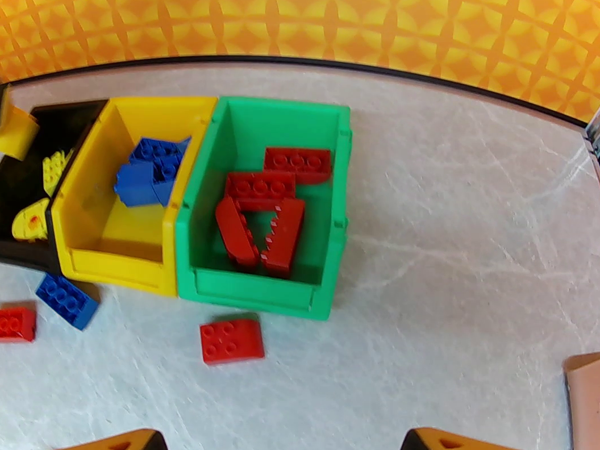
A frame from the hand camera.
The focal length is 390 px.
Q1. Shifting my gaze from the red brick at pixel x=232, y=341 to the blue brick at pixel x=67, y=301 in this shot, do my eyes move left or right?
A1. left

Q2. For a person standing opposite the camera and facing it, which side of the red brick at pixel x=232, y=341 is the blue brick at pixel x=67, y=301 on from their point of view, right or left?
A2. right

